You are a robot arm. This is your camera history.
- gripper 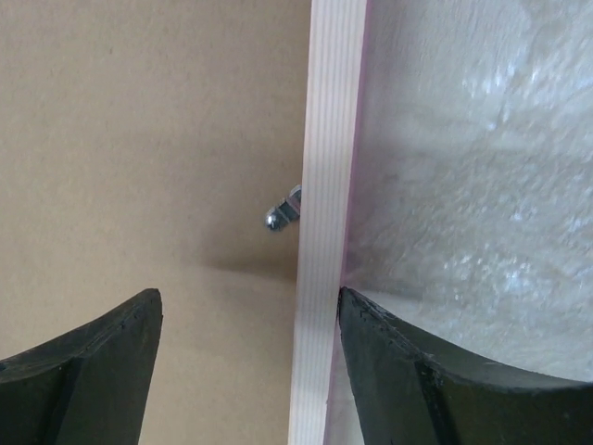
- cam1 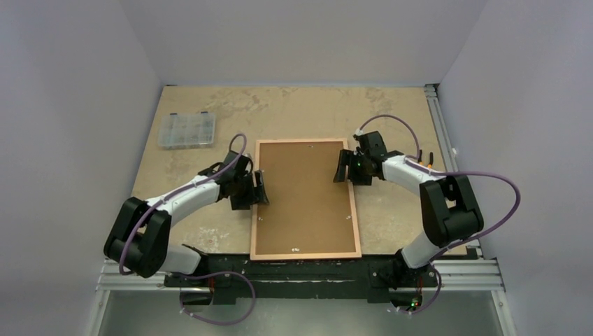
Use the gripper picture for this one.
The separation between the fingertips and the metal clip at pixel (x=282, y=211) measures 1.4 inches.
